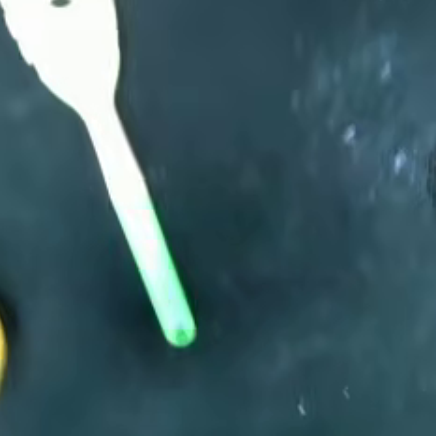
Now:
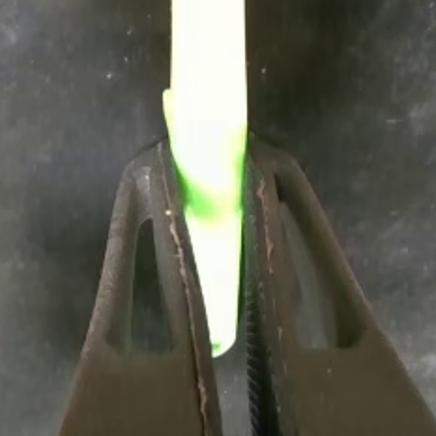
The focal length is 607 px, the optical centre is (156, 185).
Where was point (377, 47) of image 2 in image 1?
[211, 151]
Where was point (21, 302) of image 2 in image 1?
[56, 325]
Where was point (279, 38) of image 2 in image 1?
[165, 153]
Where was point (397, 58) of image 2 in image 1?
[223, 155]
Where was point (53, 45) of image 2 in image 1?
[62, 171]
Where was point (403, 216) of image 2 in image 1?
[257, 239]
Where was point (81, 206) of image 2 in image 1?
[84, 256]
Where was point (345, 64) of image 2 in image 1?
[199, 161]
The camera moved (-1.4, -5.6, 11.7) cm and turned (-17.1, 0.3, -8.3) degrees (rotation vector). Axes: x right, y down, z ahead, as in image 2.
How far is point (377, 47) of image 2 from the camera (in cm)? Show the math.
Same point in image 1: (211, 151)
Lens distortion: small
With the camera's turn undone = (211, 151) rotated by (17.1, -0.3, 8.3) degrees = (229, -30)
Disparity in x = 229 − 377 = -148 px
Pixels from centre = 229 − 156 = 73 px
Depth = (focal length × move right − pixels from centre × move ahead) / disparity = (607 × (-1.4) − 73 × 11.7) / (-148) = (-849.8 − 854.1) / (-148) = -1703.9 / (-148) = 11.5 cm
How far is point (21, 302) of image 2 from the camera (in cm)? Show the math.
Same point in image 1: (56, 325)
Lens distortion: small
With the camera's turn undone = (56, 325) rotated by (17.1, -0.3, 8.3) degrees = (49, 126)
Disparity in y = 126 − 302 = -176 px
Pixels from centre = 126 − 185 = -59 px
Depth = (focal length × move down − pixels from centre × move ahead) / disparity = (607 × (-5.6) − (-59) × 11.7) / (-176) = (-3399.2 − (-690.3)) / (-176) = -2708.9 / (-176) = 15.4 cm
